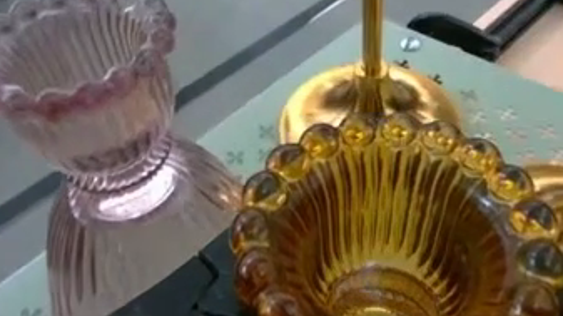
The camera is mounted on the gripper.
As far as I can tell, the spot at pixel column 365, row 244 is 8.3 cm from the camera.
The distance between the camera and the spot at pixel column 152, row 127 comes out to 11.0 cm.
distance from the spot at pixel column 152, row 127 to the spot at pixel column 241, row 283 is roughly 5.1 cm
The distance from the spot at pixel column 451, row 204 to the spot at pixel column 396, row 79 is 13.4 cm.
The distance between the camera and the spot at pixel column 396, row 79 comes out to 20.3 cm.
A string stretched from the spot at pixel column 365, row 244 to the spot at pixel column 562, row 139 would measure 13.8 cm.
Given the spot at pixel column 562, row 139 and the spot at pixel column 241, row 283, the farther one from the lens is the spot at pixel column 562, row 139.
